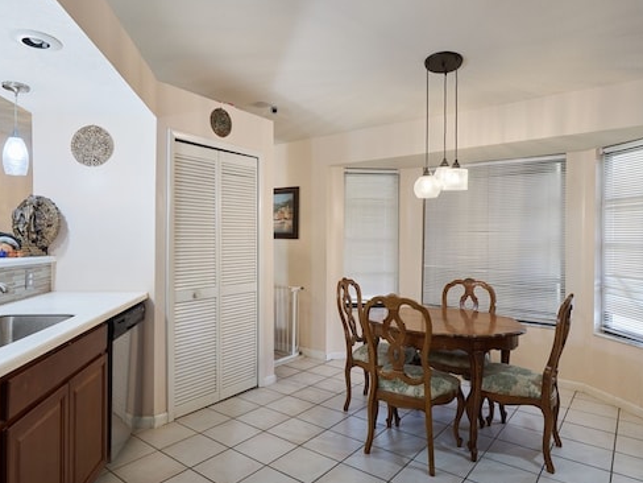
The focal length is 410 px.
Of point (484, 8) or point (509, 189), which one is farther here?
point (509, 189)

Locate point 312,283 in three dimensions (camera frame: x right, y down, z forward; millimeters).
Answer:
(-108, 463, 4562)

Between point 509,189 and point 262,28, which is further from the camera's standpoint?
point 509,189

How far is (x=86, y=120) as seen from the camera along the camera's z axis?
2664mm

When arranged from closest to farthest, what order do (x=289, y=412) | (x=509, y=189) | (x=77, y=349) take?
1. (x=77, y=349)
2. (x=289, y=412)
3. (x=509, y=189)

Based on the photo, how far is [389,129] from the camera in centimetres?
415

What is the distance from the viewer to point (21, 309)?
2066 millimetres

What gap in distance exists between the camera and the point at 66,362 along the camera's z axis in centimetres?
166

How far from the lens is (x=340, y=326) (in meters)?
4.61

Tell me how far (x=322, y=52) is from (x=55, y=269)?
2.33 meters

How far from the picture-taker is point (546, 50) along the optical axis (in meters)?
2.60

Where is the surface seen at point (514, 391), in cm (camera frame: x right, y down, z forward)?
(113, 88, 252)

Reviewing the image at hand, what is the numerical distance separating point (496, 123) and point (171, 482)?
357 cm

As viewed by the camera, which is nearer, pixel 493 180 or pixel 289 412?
pixel 289 412

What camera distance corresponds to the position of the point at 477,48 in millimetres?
2545

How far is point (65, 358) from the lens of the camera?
5.42ft

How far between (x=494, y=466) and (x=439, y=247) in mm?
2367

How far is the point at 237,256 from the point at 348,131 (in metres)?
1.93

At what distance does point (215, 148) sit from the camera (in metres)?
3.12

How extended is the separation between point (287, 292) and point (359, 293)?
1.60m

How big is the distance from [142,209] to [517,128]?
10.0 feet

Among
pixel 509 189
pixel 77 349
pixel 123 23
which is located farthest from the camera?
pixel 509 189

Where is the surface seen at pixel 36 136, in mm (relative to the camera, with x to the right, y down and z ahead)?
(-1978, -727, 2643)
